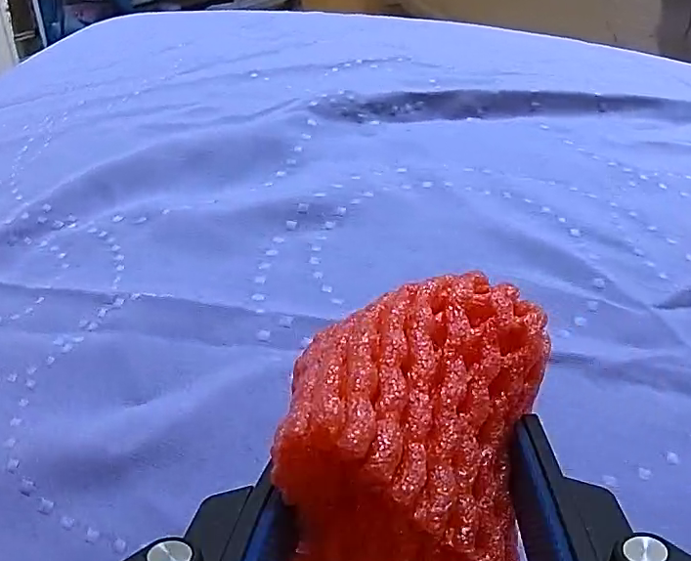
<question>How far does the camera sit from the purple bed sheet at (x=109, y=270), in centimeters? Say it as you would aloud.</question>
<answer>Twenty-one centimetres</answer>
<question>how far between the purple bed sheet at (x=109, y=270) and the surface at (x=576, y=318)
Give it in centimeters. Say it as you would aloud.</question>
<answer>Sixteen centimetres</answer>
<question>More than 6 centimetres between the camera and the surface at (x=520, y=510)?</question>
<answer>Yes</answer>
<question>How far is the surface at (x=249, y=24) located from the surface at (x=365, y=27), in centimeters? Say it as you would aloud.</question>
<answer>Nine centimetres</answer>
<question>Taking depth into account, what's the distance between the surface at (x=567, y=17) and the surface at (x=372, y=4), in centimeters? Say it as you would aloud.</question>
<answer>One hundred thirty-three centimetres</answer>
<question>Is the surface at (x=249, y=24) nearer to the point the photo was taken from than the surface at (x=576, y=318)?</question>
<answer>No</answer>
